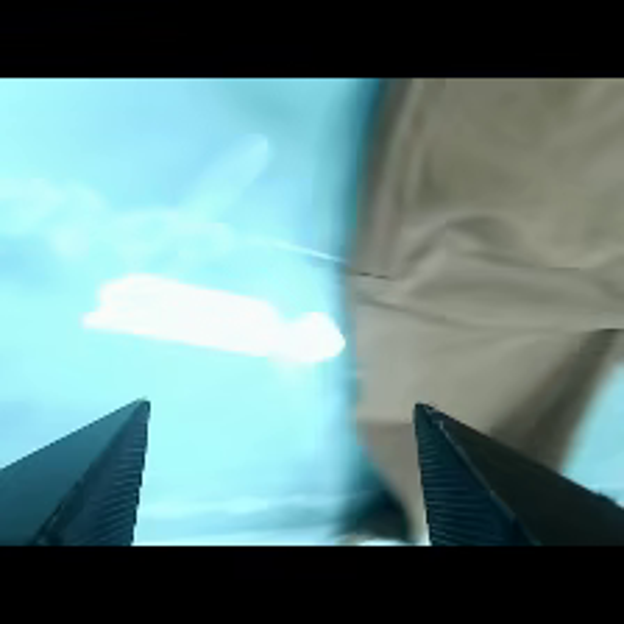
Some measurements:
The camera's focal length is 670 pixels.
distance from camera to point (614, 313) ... 33 cm
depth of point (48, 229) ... 21 cm
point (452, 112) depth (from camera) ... 20 cm
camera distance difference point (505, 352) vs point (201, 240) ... 8 cm
